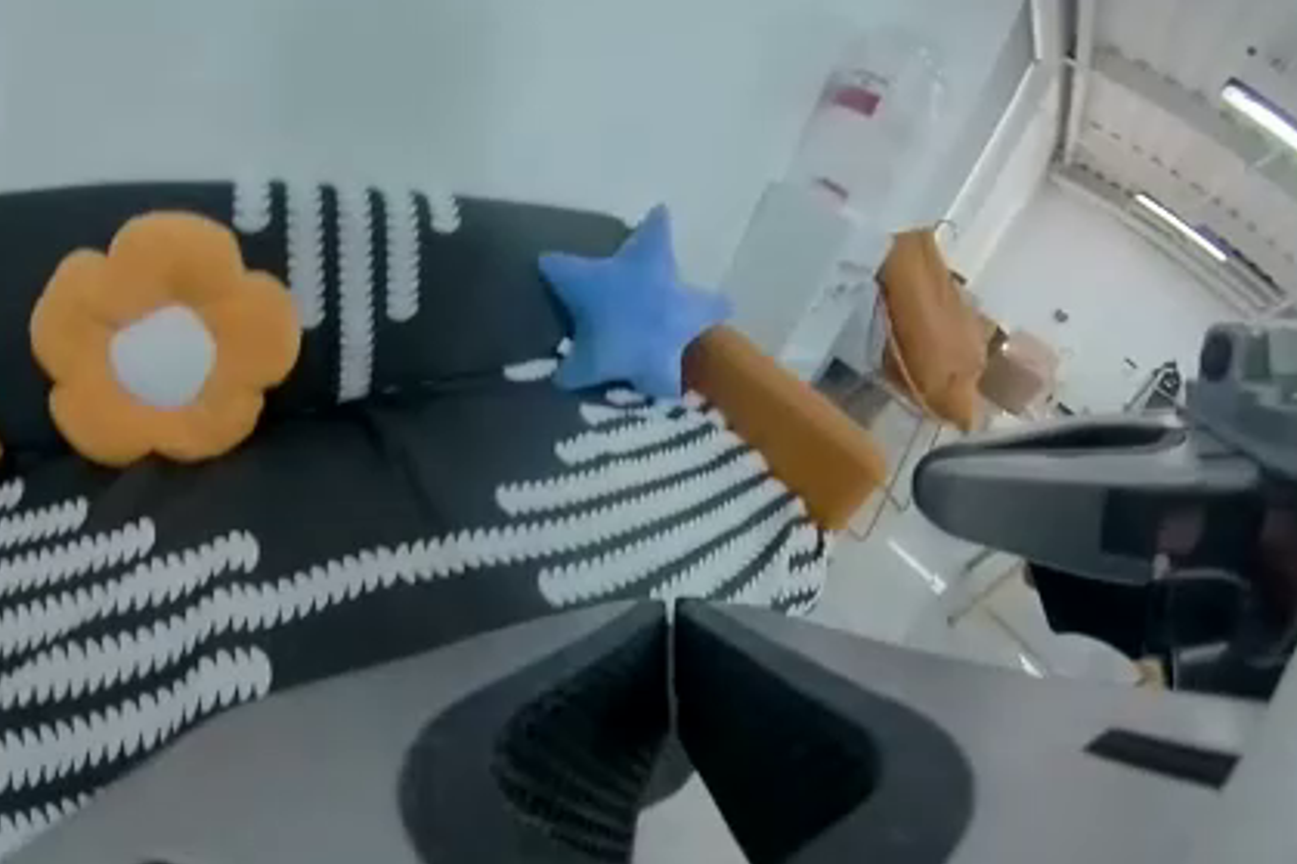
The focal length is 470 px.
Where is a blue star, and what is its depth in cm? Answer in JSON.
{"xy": [633, 311], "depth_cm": 76.7}
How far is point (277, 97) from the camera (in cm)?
41.7
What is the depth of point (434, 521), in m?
0.52
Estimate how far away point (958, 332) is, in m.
1.36
